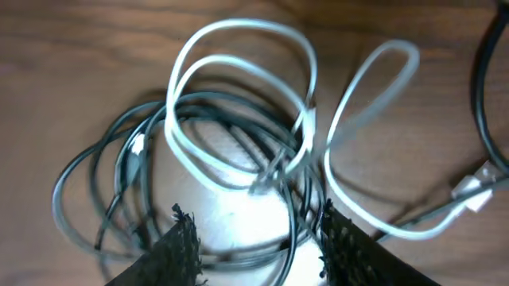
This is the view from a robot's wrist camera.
Input: How should I move, left or right, to get my gripper in line with the pale plug at [475, 184]?
Output: right
Input: gripper pushed 4 cm where it points... still short of the pale plug at [475, 184]?
Output: yes
